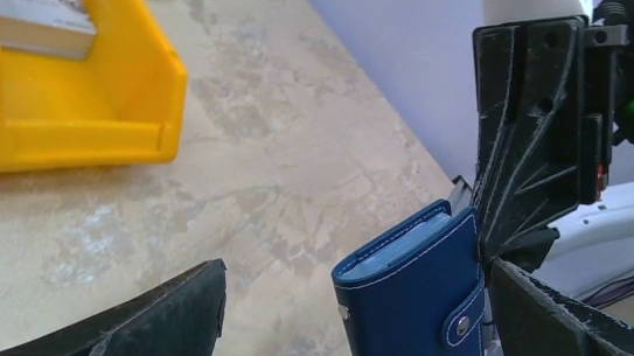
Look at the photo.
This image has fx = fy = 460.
Prompt: Does the card holder near (409, 290) sit on the left-hand side of the gripper in this picture?
A. No
B. Yes
Response: A

Prompt: By how much should the gripper move forward to bring its tips level with the card holder near (409, 290) (centimeters)?
Response: 1.4 centimetres

